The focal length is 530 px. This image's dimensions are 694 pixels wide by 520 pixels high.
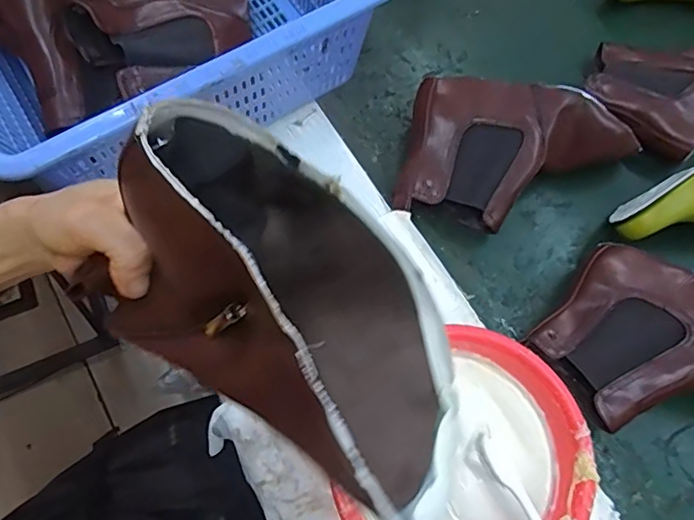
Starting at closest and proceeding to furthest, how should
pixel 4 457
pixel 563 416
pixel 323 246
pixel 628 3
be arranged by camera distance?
pixel 323 246 → pixel 563 416 → pixel 628 3 → pixel 4 457

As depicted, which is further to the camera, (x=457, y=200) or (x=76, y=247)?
(x=457, y=200)

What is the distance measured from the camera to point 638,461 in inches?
19.44

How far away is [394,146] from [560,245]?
0.215 m

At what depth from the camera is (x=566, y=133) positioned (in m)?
0.563

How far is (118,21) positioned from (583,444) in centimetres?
52.6

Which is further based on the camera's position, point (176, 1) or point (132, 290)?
point (176, 1)

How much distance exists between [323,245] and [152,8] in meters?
0.372

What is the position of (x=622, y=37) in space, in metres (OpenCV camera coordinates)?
(0.372, -0.300, 0.725)

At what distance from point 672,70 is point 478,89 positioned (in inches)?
9.73

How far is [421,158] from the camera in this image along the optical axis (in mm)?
567

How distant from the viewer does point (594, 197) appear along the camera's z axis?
0.606 m

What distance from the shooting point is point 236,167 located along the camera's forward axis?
284 mm

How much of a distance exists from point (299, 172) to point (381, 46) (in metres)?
0.473

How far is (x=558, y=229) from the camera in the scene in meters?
0.589

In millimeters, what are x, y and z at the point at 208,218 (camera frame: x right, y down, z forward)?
(-59, -18, 226)

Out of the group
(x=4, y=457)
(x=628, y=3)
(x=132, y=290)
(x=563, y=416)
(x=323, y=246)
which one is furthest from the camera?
(x=4, y=457)

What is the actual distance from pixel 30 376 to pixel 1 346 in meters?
0.199

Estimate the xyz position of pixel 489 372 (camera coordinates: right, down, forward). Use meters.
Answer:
(0.121, 0.096, 0.450)

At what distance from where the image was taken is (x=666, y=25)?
72.5 centimetres

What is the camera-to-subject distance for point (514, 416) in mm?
439

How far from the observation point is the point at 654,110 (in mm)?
596

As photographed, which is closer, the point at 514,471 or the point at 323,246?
the point at 323,246
